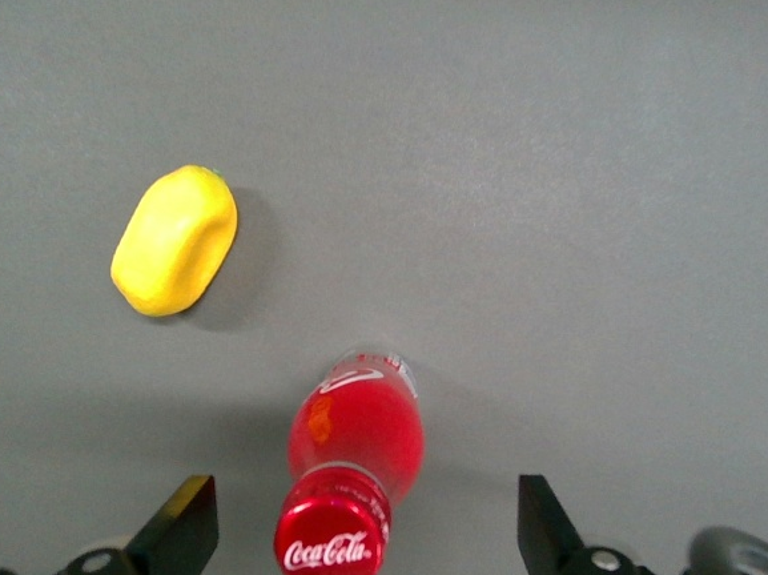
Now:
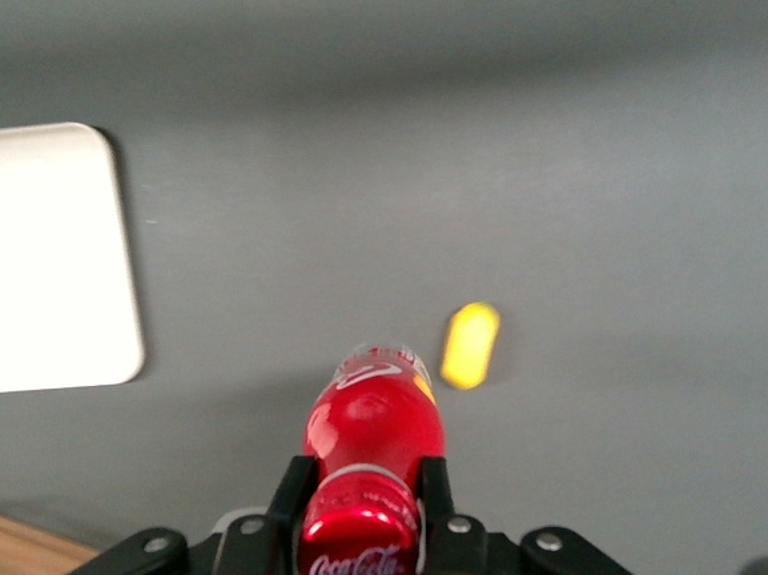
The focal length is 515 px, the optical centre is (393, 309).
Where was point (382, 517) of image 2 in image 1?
moved
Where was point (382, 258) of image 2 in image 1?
[75, 48]
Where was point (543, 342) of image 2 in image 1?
[321, 269]
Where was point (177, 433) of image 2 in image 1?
out of view
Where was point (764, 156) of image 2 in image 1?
[746, 51]
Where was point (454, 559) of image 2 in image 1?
on the gripper
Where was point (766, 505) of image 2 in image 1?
out of view
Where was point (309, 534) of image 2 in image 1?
on the gripper
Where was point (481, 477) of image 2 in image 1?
[162, 485]
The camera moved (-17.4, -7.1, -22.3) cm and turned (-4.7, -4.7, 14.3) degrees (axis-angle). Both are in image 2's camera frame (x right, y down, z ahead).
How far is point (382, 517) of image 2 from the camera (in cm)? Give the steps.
Match in image 1: it moved, so can't triangulate
Depth by eye ~ 10.2 cm
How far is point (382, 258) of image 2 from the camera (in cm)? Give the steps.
Match in image 1: (75, 48)
Lens distortion: small
Without the rotation = (75, 48) rotated by (4.7, 4.7, -14.3) degrees = (62, 90)
Shift in x = 62 - 382 = -320 px
Pixels from centre = 62 - 393 = -331 px
Depth = (focal length * move right - pixels from centre * move ahead) / shift = (515 * (-17.4) - (-331) * (-22.3)) / (-320) = (-8961 - 7381.3) / (-320) = -16342.3 / (-320) = 51.1 cm
